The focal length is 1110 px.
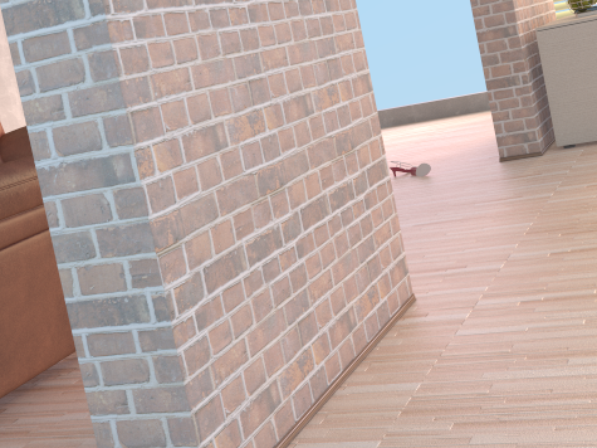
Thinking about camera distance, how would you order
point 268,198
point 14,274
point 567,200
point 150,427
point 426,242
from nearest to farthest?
point 150,427 → point 268,198 → point 14,274 → point 426,242 → point 567,200

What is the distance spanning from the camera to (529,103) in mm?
5549

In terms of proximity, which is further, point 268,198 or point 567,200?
point 567,200

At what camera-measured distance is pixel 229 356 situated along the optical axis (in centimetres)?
207

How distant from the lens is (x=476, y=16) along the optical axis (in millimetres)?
5536

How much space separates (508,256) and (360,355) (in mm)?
986

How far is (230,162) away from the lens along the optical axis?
218 centimetres

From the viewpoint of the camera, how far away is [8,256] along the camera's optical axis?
9.28ft

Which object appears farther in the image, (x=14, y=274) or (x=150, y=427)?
(x=14, y=274)

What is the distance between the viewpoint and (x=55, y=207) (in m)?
1.91

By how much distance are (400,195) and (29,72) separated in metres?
3.46

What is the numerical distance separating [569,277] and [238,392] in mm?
1375

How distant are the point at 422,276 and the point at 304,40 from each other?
1086 mm

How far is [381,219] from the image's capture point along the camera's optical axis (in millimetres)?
3045

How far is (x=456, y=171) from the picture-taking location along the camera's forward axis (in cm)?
561

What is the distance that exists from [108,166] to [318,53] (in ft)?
3.35

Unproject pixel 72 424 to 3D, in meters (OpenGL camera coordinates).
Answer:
(-0.54, -0.48, -2.65)

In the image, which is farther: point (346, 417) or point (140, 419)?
point (346, 417)

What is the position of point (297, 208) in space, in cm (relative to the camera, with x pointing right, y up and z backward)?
(0, 4, -248)

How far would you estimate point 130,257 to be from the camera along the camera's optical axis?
1878mm

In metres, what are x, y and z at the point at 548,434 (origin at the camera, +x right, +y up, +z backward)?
(0.44, -0.37, -2.08)

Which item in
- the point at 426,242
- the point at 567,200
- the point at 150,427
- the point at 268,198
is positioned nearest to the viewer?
the point at 150,427

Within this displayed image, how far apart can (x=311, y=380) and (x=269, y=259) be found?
0.30 metres
